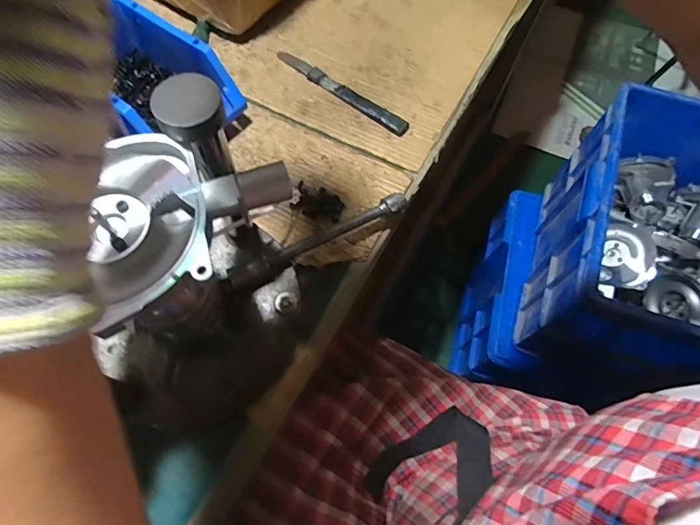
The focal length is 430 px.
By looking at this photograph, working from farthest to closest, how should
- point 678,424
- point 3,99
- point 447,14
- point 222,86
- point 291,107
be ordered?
1. point 447,14
2. point 291,107
3. point 222,86
4. point 678,424
5. point 3,99

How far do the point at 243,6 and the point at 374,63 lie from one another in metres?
0.168

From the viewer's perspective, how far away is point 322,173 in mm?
456

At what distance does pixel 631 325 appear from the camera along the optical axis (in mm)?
590

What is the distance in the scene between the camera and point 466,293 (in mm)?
1142

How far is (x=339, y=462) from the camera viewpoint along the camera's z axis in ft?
1.412

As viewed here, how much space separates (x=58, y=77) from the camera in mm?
90

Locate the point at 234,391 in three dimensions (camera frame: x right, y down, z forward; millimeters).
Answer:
(-96, 106, 348)

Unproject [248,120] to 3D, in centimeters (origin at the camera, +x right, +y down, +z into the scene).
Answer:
(-11.7, -16.2, 48.2)

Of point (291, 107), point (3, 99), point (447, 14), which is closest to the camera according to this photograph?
point (3, 99)

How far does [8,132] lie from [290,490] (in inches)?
15.24

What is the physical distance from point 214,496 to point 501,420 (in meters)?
0.309

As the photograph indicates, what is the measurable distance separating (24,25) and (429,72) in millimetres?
511

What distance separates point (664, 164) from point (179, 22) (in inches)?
31.68

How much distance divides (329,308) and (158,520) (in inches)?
8.38

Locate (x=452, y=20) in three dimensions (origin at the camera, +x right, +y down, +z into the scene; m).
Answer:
(0.135, -0.320, 0.574)

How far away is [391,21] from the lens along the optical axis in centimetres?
57.1

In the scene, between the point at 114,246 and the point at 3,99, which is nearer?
the point at 3,99

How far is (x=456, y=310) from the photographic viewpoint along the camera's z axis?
1.162 metres

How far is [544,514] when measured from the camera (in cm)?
19.6

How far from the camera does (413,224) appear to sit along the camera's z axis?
3.827 ft

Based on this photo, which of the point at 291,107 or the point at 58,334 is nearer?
the point at 58,334

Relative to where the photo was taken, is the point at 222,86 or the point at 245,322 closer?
the point at 245,322
